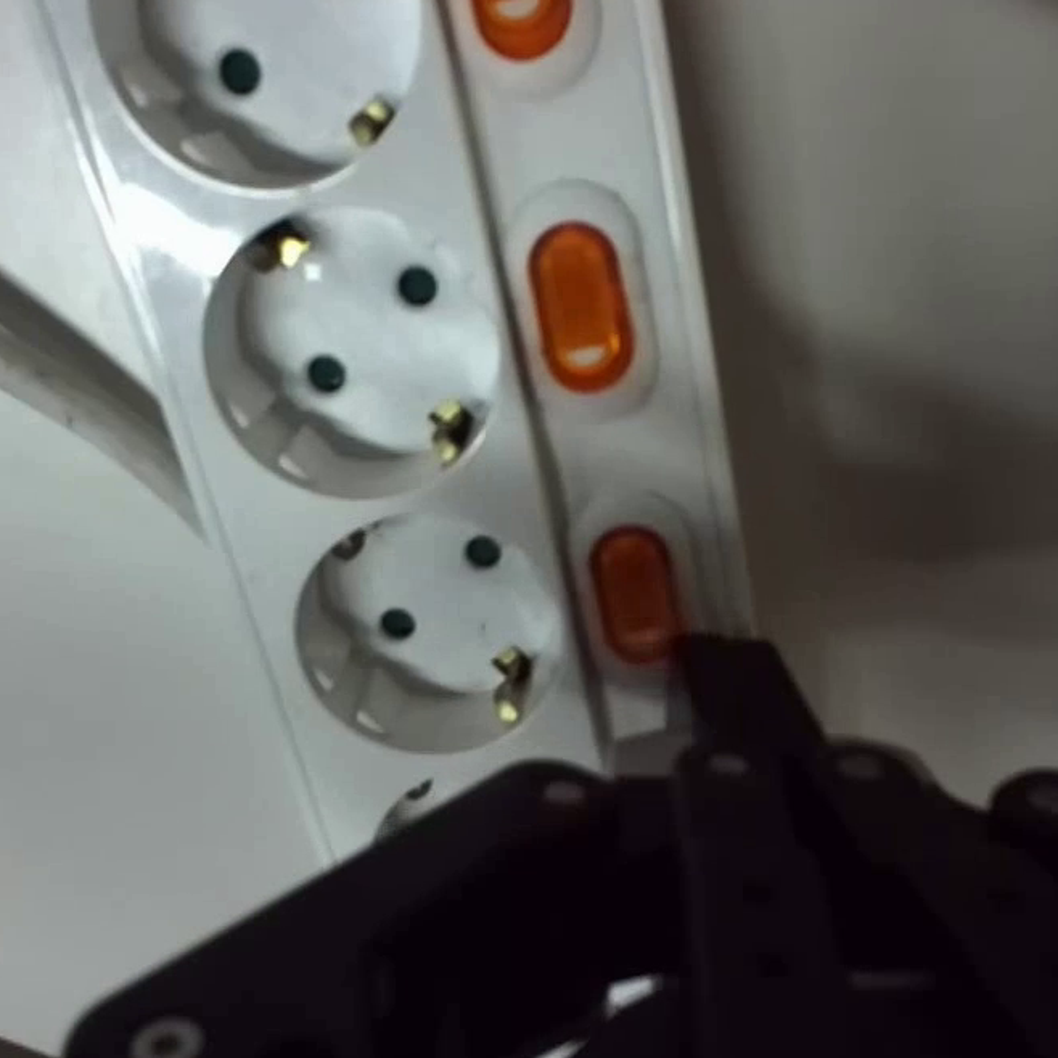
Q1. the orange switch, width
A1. 12 mm

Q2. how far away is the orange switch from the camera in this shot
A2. 170 mm

